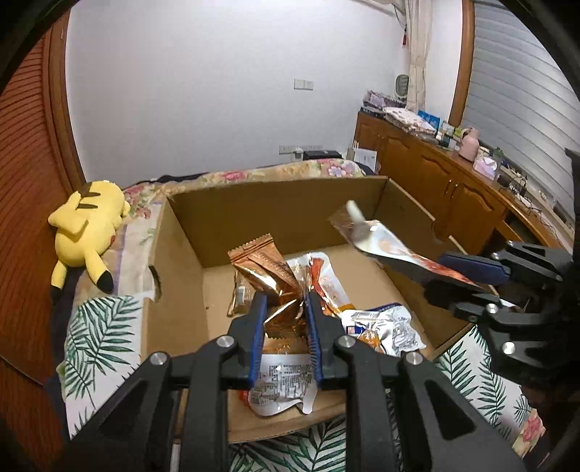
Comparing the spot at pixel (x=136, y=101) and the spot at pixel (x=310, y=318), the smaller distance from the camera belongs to the spot at pixel (x=310, y=318).
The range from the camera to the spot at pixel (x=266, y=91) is 1.48 m.
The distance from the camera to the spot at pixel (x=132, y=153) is 1.40 m.
